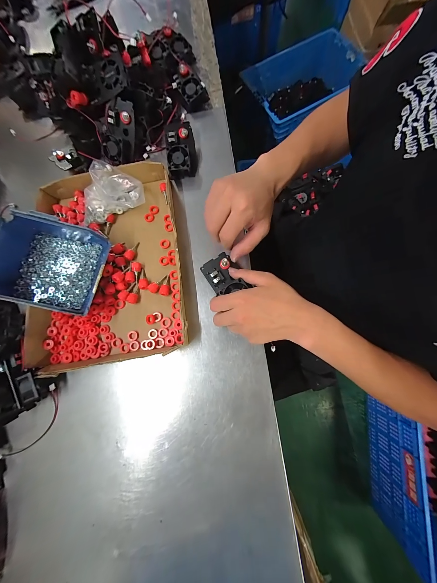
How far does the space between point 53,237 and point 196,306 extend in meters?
0.258

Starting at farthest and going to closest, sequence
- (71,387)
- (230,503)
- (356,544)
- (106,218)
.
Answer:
1. (356,544)
2. (106,218)
3. (71,387)
4. (230,503)

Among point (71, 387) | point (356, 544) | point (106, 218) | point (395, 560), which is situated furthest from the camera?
point (356, 544)

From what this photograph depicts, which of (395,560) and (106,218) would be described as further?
(395,560)

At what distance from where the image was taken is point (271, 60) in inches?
41.54

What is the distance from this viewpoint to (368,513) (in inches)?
38.70

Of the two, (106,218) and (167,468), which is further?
(106,218)

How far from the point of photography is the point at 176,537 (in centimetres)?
25.8

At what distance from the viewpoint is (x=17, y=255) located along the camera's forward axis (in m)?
0.305

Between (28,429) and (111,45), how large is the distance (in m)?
0.632

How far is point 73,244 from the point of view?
12.86 inches

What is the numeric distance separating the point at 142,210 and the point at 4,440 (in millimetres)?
414

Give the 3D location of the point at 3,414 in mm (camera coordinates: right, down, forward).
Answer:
(-280, 160, 258)

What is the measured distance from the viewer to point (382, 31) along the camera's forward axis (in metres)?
1.127

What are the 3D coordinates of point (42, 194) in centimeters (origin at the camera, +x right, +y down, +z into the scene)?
(-30.9, -17.1, 34.9)

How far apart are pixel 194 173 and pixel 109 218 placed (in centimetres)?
17.8

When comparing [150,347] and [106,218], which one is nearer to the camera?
[150,347]

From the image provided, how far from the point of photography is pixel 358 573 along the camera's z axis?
0.899 metres

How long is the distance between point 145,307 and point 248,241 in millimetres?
192

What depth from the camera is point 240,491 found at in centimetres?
27.6

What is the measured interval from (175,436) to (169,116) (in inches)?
21.81

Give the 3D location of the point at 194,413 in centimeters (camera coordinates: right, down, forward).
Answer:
(-3.6, 17.8, 29.0)

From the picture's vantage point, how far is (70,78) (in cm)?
31.0
